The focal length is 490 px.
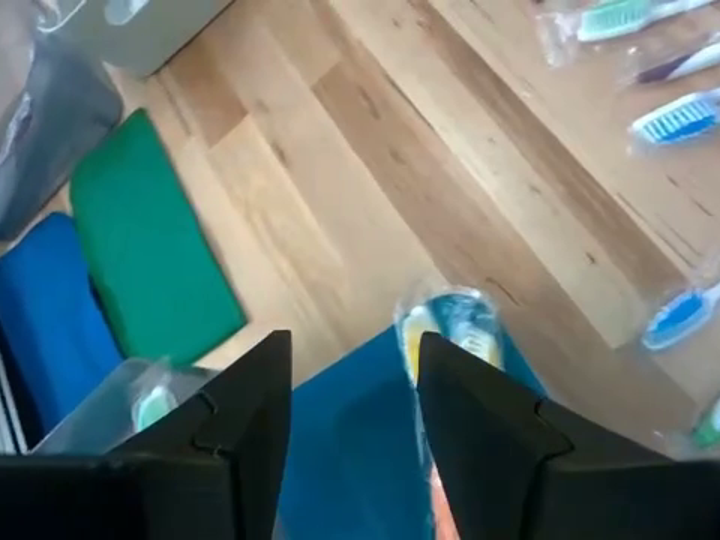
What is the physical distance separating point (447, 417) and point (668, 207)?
206mm

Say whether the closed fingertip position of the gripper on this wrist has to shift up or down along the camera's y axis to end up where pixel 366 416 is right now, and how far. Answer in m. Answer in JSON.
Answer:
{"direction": "down", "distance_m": 0.061}

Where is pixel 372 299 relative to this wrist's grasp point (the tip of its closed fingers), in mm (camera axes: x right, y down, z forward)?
(5, -3, 174)

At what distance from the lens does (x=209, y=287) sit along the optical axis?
1.064ft

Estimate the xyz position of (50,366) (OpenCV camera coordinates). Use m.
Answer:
(-0.247, 0.077, 0.365)

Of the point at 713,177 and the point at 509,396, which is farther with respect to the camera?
the point at 713,177

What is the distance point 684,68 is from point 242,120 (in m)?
0.257

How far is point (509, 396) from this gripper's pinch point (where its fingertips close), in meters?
0.040

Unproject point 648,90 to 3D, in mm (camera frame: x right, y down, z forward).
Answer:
(142, -88, 250)

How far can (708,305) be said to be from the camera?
225 millimetres

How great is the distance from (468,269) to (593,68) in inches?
4.79

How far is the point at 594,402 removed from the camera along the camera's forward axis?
23.7 cm

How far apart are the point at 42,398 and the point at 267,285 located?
21.9cm

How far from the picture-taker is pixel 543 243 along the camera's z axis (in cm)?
25.6

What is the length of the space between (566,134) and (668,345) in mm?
114

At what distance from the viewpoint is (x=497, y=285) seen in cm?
26.1

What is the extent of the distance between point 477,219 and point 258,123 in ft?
0.543

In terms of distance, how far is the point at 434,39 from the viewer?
0.970 ft

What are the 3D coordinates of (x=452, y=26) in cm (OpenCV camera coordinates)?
(5.4, -14.5, 29.3)

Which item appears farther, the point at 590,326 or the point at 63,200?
the point at 63,200

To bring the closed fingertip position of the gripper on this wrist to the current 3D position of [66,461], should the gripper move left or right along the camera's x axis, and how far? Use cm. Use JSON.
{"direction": "left", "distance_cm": 2.2}

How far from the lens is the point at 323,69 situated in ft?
1.052

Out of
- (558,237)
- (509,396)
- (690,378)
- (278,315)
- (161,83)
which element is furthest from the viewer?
(161,83)

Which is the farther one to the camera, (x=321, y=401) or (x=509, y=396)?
(x=321, y=401)

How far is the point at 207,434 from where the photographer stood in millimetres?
61

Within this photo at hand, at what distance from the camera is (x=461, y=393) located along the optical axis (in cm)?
8.2

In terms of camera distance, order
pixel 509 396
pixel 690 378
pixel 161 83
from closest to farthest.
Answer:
pixel 509 396
pixel 690 378
pixel 161 83
